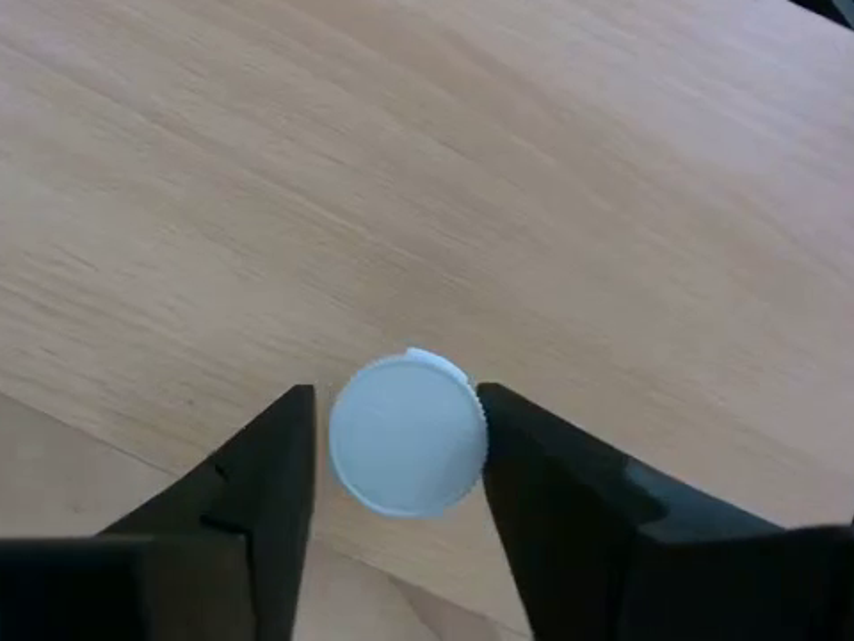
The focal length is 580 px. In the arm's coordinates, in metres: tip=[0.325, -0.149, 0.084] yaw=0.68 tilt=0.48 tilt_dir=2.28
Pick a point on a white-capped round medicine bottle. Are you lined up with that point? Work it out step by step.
White-capped round medicine bottle: at (404, 437)
Where the gripper would land: (409, 411)
Gap right in the image ≈ -0.002 m
Gap up in the image ≈ -0.004 m
Image right, in the arm's axes = (cos(yaw), sin(yaw)) = (cos(0.68), sin(0.68)) = (0.778, 0.629)
Image up, in the arm's axes = (-sin(yaw), cos(yaw)) = (-0.629, 0.778)
Move = gap right × image right + gap up × image up = -0.002 × (0.778, 0.629) + (-0.004) × (-0.629, 0.778) = (0.001, -0.004) m
New position = tip + move = (0.325, -0.149) + (0.001, -0.004) = (0.326, -0.153) m
Distance to move = √(0.001² + (-0.004)²) = 0.004 m
Lined up (within 0.02 m)? 0.004 < 0.02, so yes
